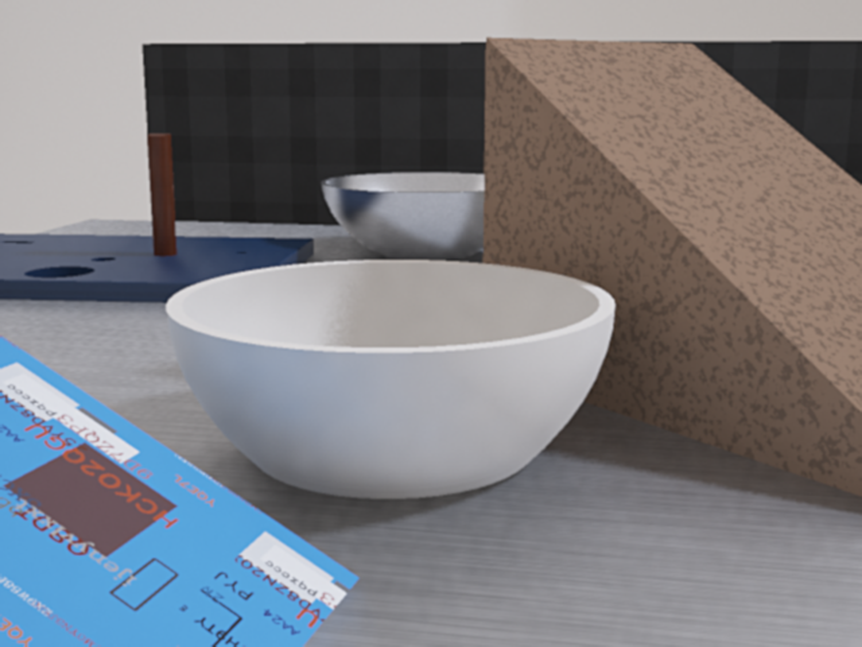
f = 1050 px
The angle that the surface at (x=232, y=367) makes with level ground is 81 degrees.
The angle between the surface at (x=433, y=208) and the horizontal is 71 degrees.
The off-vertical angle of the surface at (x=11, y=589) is 62 degrees.
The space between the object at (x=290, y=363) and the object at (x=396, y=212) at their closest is 21.7 cm.
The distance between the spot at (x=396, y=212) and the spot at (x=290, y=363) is 34.1 cm.
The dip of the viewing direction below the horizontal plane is 13 degrees.
